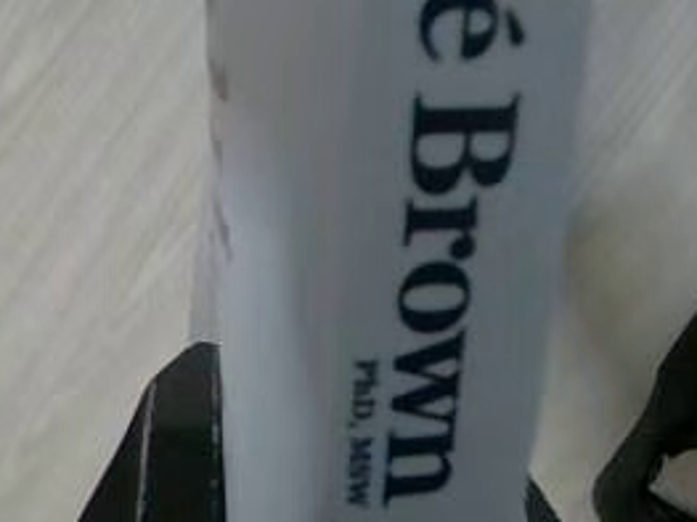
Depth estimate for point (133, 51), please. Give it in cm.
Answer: Roughly 64.7 cm from the viewpoint.
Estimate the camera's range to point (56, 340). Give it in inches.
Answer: Estimated at 27.0 in.
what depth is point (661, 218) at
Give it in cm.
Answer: It's roughly 63.0 cm from the lens.
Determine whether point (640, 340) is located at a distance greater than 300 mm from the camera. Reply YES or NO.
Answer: YES
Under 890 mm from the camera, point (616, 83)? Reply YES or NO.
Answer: YES
